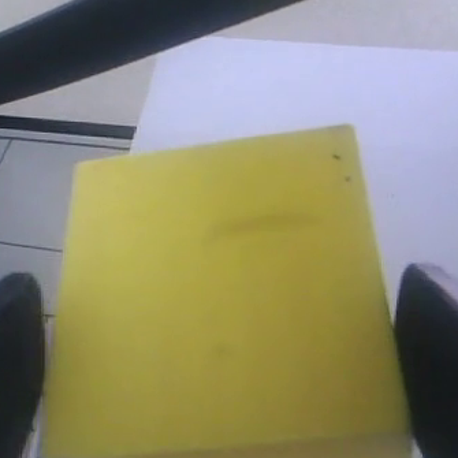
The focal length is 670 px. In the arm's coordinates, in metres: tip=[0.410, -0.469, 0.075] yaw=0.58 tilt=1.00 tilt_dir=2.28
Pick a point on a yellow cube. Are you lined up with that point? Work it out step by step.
Yellow cube: pixel (224, 384)
Where the gripper would land if lowered vertically: (229, 342)
Gap right in the image: about 0.000 m
Gap up in the image: about -0.009 m
Image right, in the arm's axes = (cos(yaw), sin(yaw)) = (cos(0.58), sin(0.58)) = (0.836, 0.548)
Image up, in the arm's axes = (-sin(yaw), cos(yaw)) = (-0.548, 0.836)
Move = gap right * image right + gap up * image up = 0.000 * (0.836, 0.548) + (-0.009) * (-0.548, 0.836) = (0.005, -0.008) m
New position = tip + move = (0.410, -0.469) + (0.005, -0.008) = (0.415, -0.477) m
Length of the move = sqrt(0.005^2 + (-0.008)^2) = 0.009 m
Lined up (within 0.02 m)? 0.009 < 0.02, so yes
